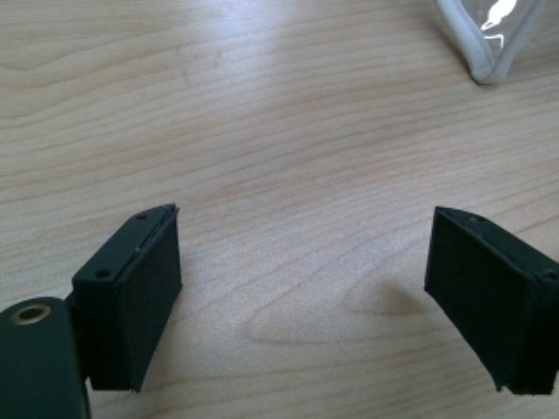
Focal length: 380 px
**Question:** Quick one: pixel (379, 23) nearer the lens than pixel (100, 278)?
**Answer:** No.

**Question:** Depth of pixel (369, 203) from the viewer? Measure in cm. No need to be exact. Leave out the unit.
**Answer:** 12

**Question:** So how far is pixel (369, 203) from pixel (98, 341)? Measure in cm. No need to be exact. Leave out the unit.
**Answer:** 9

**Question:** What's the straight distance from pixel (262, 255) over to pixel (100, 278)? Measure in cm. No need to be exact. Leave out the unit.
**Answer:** 6

